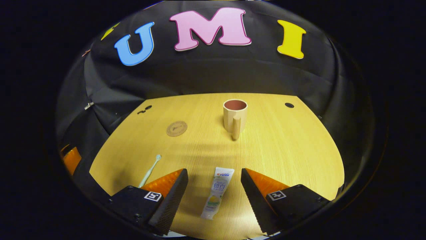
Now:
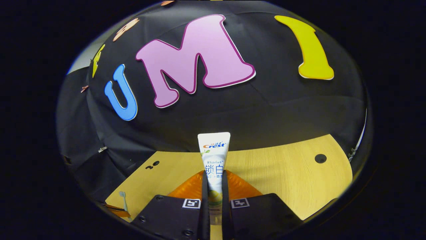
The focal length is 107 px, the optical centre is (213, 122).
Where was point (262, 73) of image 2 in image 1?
[255, 44]
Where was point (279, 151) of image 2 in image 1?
[257, 96]
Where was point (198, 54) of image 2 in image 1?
[220, 26]
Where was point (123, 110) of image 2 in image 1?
[132, 56]
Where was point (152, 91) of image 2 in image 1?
[176, 40]
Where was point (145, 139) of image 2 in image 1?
[142, 85]
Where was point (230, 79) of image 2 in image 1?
[235, 42]
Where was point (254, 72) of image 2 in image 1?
[250, 42]
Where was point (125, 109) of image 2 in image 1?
[135, 54]
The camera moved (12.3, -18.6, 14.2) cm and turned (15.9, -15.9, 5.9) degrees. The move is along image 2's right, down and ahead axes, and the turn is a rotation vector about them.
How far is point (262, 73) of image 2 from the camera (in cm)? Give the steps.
In image 1: (255, 44)
Lens distortion: too large to triangulate
Depth ≈ 24.6 cm
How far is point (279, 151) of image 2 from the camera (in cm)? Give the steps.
In image 1: (257, 96)
Lens distortion: too large to triangulate
Depth ≈ 35.9 cm
